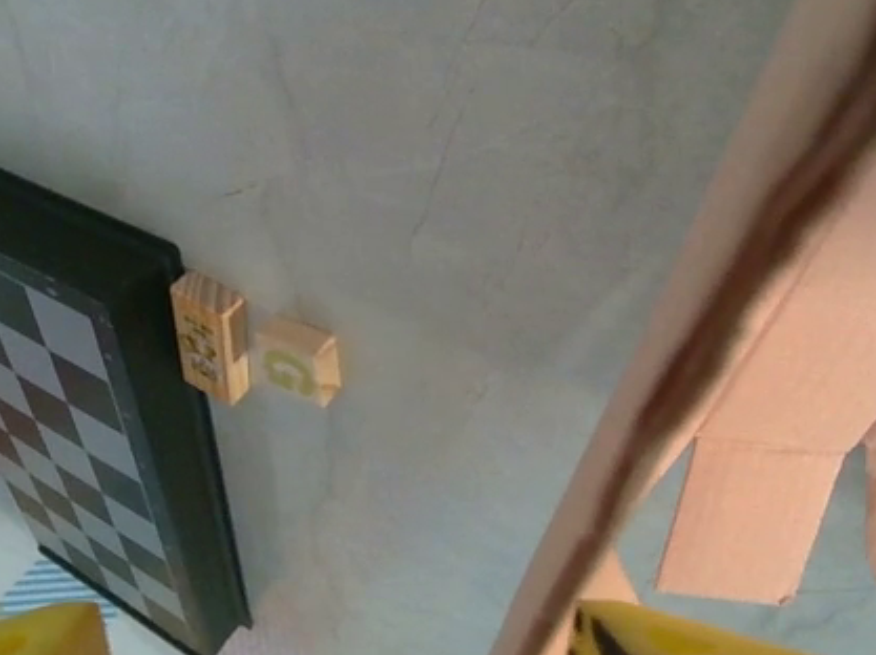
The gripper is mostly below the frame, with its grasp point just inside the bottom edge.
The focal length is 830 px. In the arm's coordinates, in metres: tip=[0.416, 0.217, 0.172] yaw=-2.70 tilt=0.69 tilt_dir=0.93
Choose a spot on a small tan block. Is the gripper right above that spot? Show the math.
Small tan block: at (297, 351)
Going straight down, the gripper lands at: (737, 96)
Gap right in the picture ≈ -0.120 m
Gap up in the picture ≈ -0.137 m
Picture right, in the arm's axes = (cos(yaw), sin(yaw)) = (cos(-2.70), sin(-2.70)) = (-0.904, -0.427)
Picture up, in the arm's axes = (-sin(yaw), cos(yaw)) = (0.427, -0.904)
Move = gap right × picture right + gap up × picture up = -0.120 × (-0.904, -0.427) + (-0.137) × (0.427, -0.904) = (0.050, 0.175) m
Target = tip + move = (0.416, 0.217) + (0.050, 0.175) = (0.466, 0.392) m
Length of the move = √(0.050² + 0.175²) = 0.182 m
Lined up (within 0.02 m)? 0.182 ≥ 0.02, so no
